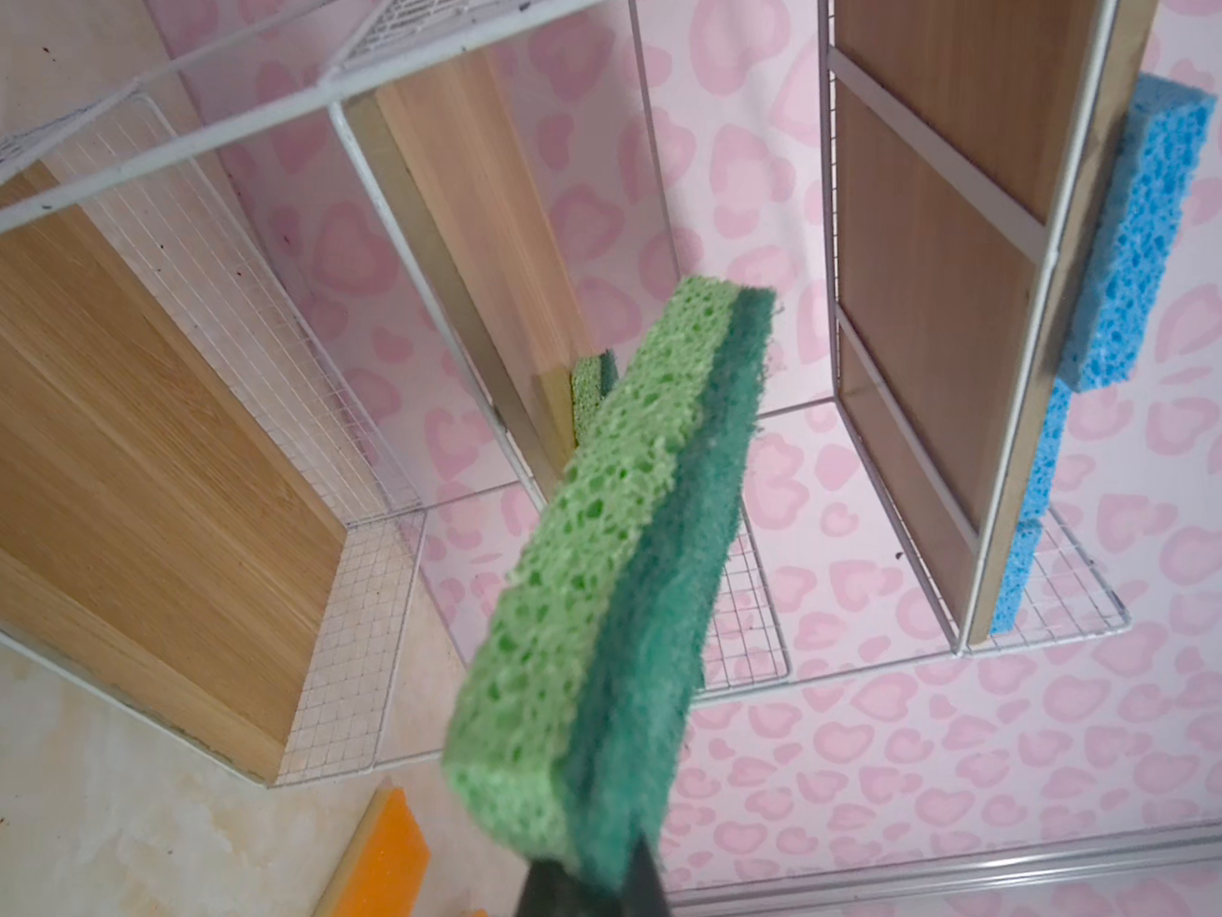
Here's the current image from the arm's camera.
If the robot shifts sideways to the camera's right, does it go toward or away from the orange sponge at [370, 897]?
Away from
As a diptych made by cutting this image in two, which panel shows the orange sponge at [370, 897], left or right?
Left
With 12 o'clock as straight ahead, which is closer to the direction of the blue sponge at [1166, 116] for a viewer at the camera looking where it looks: 3 o'clock or 9 o'clock?
3 o'clock
Suppose a haze effect is added that grows stronger toward the bottom of the picture; which of the orange sponge at [370, 897] or the blue sponge at [1166, 116] looks hazier?
The orange sponge
Were both items moved onto the same ray from the camera without changing their distances, which would be the occluder, the blue sponge at [1166, 116] or the orange sponge at [370, 897]?
The blue sponge
Would the orange sponge at [370, 897] need a longer hook than the blue sponge at [1166, 116] to pull it in to the camera?
Yes
